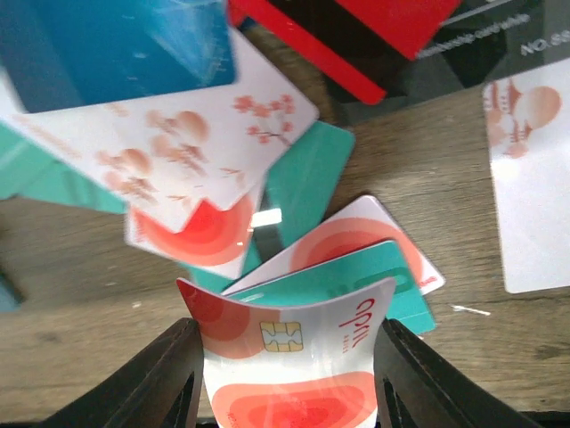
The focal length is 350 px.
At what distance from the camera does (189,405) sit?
8.7 cm

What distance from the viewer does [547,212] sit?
0.394 ft

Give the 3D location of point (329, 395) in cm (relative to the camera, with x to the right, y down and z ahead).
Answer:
(1.4, 5.4, 10.2)

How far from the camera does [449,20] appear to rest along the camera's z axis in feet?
0.317

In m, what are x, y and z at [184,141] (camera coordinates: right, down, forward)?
(-0.036, -0.026, 0.126)

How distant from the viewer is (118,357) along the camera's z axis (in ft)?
0.702

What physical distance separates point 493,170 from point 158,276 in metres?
0.150

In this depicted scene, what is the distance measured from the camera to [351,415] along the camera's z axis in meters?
0.109

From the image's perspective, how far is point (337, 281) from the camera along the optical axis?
14.8 centimetres

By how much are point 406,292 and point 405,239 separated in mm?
27

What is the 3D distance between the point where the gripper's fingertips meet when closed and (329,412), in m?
0.032

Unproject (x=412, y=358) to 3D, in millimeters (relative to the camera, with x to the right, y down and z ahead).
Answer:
(27, 30, 72)

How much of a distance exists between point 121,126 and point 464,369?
7.35 inches

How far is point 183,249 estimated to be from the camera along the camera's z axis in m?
0.154

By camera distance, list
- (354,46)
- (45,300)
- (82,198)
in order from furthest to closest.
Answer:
(45,300)
(82,198)
(354,46)

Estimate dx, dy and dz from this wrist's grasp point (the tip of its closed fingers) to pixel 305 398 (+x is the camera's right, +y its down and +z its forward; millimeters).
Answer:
(5, 20, 7)

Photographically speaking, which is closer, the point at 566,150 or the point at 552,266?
the point at 566,150

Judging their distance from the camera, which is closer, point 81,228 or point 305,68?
point 305,68

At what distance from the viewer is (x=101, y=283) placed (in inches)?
7.15

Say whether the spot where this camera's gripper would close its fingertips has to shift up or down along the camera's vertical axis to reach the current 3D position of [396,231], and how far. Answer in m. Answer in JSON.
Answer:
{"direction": "up", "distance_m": 0.028}

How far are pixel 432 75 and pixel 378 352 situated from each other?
0.272ft

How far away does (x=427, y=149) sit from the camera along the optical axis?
0.116 metres

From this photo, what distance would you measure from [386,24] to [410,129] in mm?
33

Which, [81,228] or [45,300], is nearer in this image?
[81,228]

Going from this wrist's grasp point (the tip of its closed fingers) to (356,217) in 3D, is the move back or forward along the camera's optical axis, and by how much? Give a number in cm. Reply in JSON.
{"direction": "forward", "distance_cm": 3.7}

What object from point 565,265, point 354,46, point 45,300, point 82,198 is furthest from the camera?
point 45,300

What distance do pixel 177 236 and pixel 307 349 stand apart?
0.084 m
